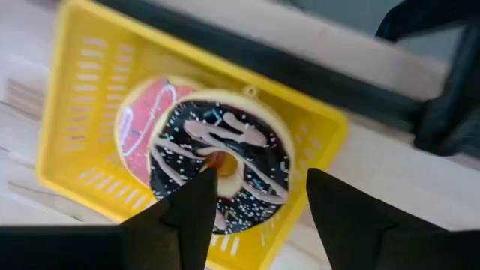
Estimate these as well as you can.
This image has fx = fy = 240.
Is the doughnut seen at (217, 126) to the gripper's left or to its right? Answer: Pretty sure it's left.
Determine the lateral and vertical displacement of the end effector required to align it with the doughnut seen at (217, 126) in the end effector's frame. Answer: The gripper should go 0.8in left and 0.8in up.
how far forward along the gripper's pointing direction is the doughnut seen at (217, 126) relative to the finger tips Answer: 0.5in in the pointing direction.
